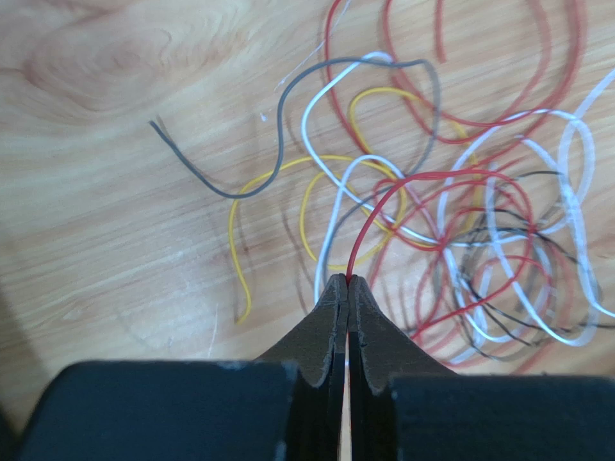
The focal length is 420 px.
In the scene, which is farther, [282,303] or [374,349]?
[282,303]

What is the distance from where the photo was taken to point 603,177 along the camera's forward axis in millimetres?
235

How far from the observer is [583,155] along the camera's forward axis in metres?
0.231

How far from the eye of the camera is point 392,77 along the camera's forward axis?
211 millimetres

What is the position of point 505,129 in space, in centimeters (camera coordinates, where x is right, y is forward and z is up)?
(11.1, 22.3, 5.7)

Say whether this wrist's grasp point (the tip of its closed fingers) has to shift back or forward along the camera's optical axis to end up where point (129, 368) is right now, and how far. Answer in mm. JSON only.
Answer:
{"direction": "back", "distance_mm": 114}

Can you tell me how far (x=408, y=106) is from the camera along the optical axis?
215mm

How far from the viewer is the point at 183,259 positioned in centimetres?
21.5

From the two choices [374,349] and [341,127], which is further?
[341,127]

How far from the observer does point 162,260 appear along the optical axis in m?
0.213

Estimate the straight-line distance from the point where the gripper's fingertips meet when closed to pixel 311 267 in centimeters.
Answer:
7.6

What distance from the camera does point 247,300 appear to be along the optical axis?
0.727ft

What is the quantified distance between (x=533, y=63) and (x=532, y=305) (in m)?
0.142

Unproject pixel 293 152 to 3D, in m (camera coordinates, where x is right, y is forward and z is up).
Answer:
(-0.007, 0.212, 0.039)

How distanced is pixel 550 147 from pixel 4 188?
0.279m

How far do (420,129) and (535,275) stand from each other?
0.379 feet

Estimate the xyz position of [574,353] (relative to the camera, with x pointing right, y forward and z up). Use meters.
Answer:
(0.175, 0.254, -0.081)

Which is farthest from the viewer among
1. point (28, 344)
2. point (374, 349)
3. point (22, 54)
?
point (28, 344)

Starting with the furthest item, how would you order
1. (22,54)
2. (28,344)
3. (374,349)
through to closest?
(28,344) > (22,54) > (374,349)

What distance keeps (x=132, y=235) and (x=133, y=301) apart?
0.033m

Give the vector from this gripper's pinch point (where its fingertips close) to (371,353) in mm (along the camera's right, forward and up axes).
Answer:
(-3, -70, -3)

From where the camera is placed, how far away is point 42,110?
0.197m

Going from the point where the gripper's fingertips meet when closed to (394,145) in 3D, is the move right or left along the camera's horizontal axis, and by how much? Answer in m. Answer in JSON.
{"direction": "right", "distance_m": 0.032}

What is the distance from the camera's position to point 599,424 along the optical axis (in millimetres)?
28

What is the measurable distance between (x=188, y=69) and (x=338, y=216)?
0.331 feet

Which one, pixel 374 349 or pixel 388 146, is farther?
pixel 388 146

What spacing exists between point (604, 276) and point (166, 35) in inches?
11.22
